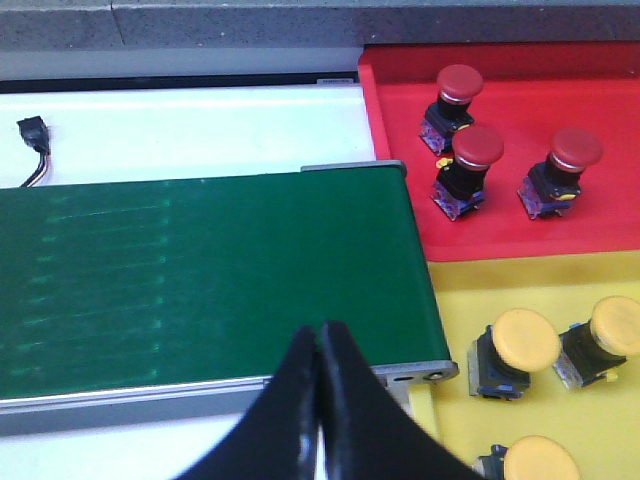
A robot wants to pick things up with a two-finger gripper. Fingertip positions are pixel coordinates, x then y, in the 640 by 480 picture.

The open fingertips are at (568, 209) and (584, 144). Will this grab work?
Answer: Yes

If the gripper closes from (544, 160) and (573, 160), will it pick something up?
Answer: No

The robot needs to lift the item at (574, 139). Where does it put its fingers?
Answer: [[527, 153], [598, 188]]

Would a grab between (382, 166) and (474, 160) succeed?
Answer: No

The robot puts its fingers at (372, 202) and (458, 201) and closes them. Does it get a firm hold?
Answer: No

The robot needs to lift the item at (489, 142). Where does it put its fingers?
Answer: [[431, 157], [505, 183]]

